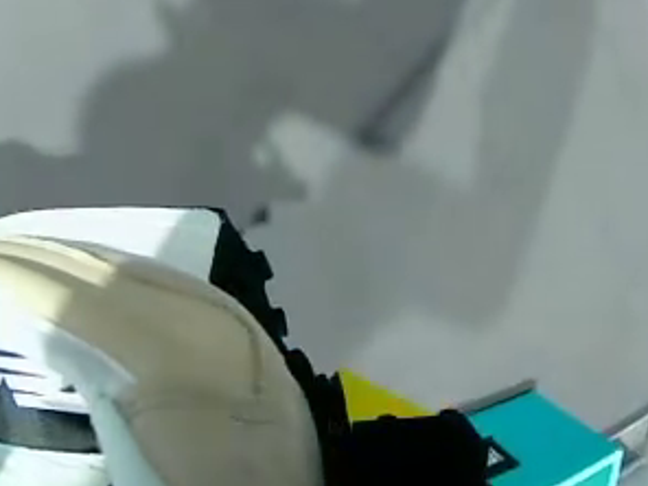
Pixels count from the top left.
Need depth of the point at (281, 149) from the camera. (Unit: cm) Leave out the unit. 34.3
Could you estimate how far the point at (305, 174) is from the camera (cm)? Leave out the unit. 35.0
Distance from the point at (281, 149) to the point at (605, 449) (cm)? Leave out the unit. 36.4
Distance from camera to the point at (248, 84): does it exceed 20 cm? yes
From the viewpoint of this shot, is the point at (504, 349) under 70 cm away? yes
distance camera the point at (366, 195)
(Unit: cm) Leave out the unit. 36.4
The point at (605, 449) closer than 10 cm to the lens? no
